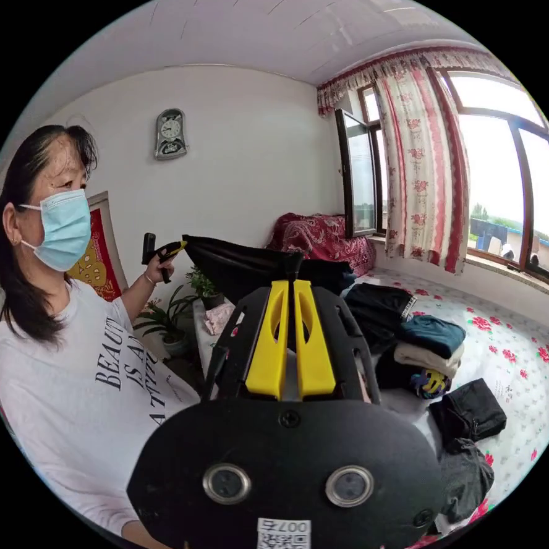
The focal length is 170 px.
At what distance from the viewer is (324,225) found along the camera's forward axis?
69.85 inches

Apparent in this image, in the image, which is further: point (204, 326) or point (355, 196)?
point (355, 196)

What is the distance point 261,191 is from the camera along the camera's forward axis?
1.772 metres

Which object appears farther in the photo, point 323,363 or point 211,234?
point 211,234

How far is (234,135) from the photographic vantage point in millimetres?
1469

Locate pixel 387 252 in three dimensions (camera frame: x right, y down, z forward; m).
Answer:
(1.264, -0.263, 1.698)

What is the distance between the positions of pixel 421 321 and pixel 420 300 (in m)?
0.810

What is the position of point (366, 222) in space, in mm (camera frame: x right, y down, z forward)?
(1152, -669, 1965)

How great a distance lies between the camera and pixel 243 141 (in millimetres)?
1526

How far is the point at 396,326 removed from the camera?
0.618 metres

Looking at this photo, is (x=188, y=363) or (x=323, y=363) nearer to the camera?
(x=323, y=363)

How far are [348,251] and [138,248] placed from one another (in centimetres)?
214.6

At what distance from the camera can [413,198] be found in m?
1.321

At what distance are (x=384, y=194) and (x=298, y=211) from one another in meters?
1.166

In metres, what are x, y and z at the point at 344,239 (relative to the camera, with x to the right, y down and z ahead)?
(0.770, -0.397, 1.822)

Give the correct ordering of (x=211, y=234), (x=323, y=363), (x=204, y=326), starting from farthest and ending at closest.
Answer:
(x=211, y=234)
(x=204, y=326)
(x=323, y=363)

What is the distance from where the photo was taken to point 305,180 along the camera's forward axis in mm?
1957

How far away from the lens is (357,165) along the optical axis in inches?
69.83

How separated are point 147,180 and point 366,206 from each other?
243.3 cm

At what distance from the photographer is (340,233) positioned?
1.824 meters

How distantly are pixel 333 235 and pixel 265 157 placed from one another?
114.7cm

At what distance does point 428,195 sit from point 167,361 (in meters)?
3.120

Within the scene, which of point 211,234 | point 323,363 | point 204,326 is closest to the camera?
point 323,363
